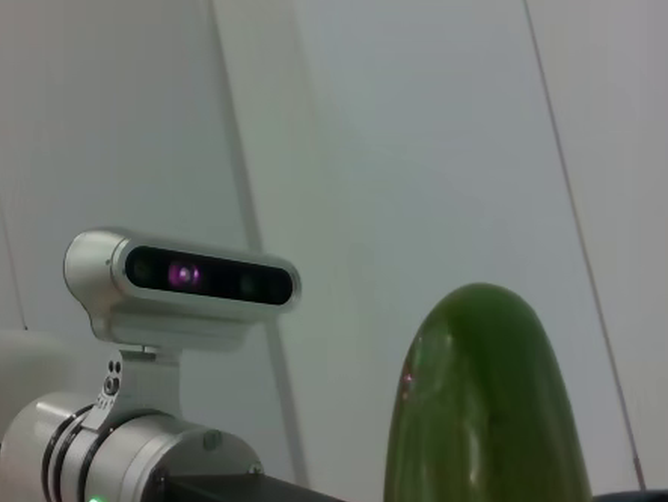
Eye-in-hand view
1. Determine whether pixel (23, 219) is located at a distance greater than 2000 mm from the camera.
No
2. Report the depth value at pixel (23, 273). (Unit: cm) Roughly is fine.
136 cm
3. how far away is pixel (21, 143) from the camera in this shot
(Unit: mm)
1386 mm
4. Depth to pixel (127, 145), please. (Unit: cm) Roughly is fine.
142 cm
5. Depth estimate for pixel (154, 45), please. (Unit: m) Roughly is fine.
1.46 m
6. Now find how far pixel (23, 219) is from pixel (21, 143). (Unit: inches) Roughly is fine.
5 in
